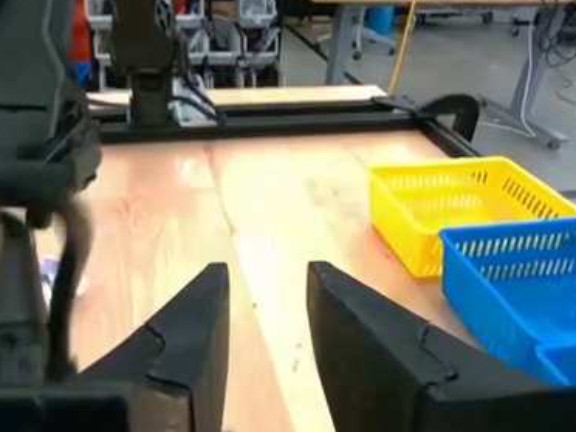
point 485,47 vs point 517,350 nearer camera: point 517,350
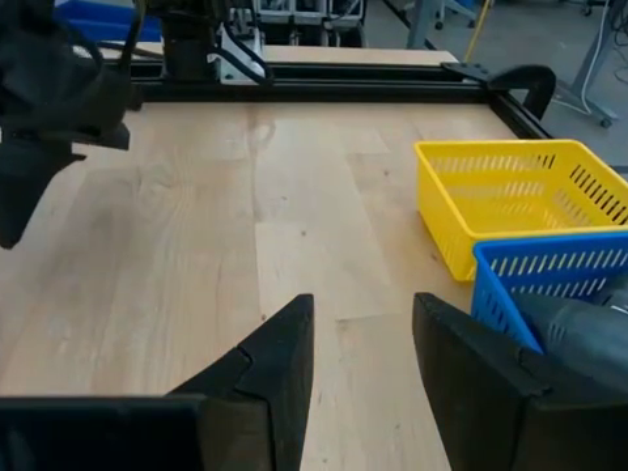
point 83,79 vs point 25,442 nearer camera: point 25,442
